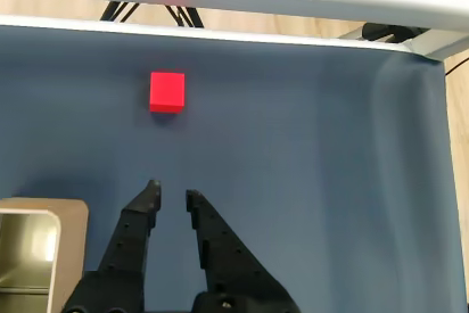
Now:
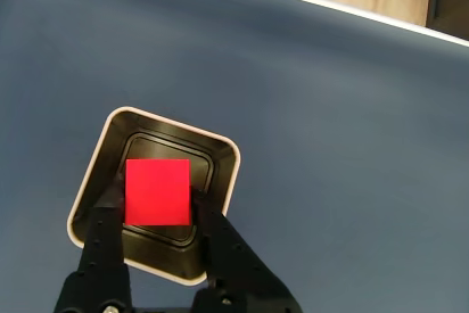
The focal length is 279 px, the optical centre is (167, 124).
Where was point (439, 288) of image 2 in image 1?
[266, 230]
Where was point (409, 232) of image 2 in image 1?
[238, 194]
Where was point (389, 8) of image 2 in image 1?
out of view
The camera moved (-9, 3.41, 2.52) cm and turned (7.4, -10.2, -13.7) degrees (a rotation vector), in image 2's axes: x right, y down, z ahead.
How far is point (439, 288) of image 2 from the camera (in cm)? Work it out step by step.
Match in image 1: (266, 230)
Lens distortion: small
Corrected for the turn = (266, 230) rotated by (-7.4, 10.2, 13.7) degrees = (297, 315)
Disparity in x = 297 - 439 = -142 px
Pixels from centre = 297 - 167 = 130 px
Depth = (focal length · move right - pixels from centre · move ahead) / disparity = (279 · (-9) - 130 · 2.52) / (-142) = (-2511 - 327.6) / (-142) = -2838.6 / (-142) = 20.0 cm
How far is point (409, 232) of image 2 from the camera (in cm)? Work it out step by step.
Match in image 1: (238, 194)
Lens distortion: small
Corrected for the turn = (238, 194) rotated by (-7.4, 10.2, 13.7) degrees = (273, 262)
Disparity in x = 273 - 409 = -136 px
Pixels from centre = 273 - 167 = 106 px
Depth = (focal length · move right - pixels from centre · move ahead) / disparity = (279 · (-9) - 106 · 2.52) / (-136) = (-2511 - 267.12) / (-136) = -2778.12 / (-136) = 20.4 cm
